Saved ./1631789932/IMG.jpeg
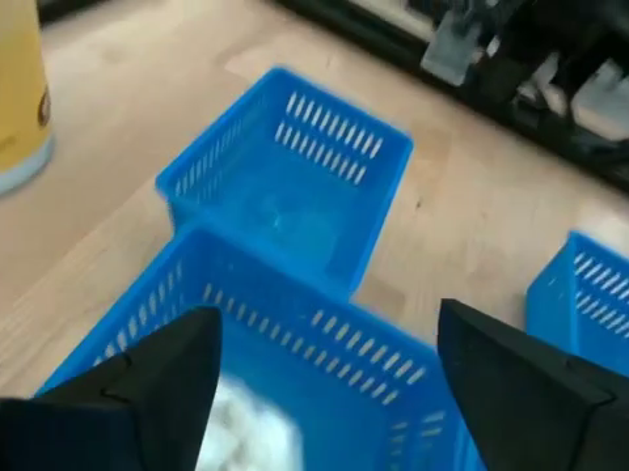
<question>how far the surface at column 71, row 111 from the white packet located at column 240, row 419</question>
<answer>Approx. 235 mm</answer>
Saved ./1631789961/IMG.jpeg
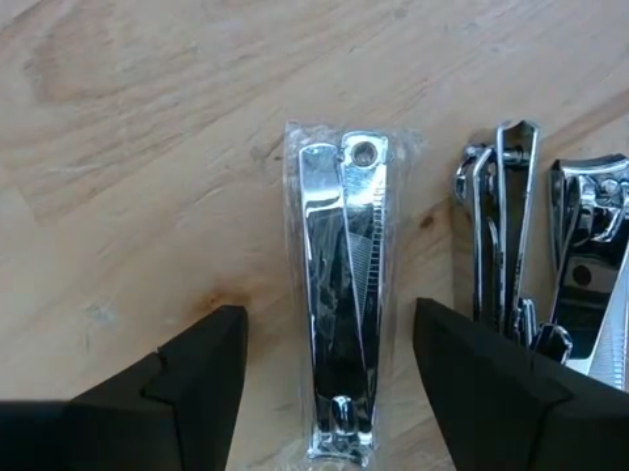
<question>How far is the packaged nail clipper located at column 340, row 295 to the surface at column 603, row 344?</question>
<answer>Approx. 62 mm</answer>
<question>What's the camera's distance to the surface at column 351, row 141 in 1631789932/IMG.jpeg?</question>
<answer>Approx. 314 mm</answer>
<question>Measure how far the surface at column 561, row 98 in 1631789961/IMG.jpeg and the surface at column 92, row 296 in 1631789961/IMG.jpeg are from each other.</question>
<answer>Approx. 123 mm</answer>
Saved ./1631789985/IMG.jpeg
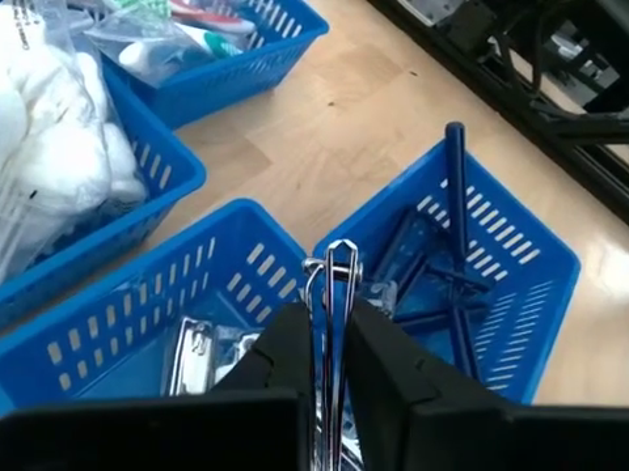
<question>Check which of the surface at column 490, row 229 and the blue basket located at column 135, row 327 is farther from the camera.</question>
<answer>The surface at column 490, row 229</answer>
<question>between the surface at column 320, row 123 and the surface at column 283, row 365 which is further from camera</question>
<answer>The surface at column 320, row 123</answer>
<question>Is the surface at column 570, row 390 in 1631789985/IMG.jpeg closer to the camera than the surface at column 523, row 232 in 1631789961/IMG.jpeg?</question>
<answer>Nope</answer>
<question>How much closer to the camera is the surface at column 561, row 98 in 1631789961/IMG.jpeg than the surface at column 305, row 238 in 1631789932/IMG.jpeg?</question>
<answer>183 mm</answer>
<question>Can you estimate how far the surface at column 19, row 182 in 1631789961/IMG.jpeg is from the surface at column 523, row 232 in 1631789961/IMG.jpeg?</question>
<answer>Approx. 117 mm</answer>
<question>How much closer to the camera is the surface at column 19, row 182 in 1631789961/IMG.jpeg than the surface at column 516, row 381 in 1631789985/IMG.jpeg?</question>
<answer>101 mm</answer>
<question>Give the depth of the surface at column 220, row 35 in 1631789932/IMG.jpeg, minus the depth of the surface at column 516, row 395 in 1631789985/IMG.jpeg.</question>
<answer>215 mm</answer>
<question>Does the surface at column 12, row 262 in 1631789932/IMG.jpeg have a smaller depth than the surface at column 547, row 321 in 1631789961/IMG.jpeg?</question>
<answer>Nope</answer>
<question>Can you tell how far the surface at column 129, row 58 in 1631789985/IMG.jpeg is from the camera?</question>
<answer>Approx. 172 mm</answer>
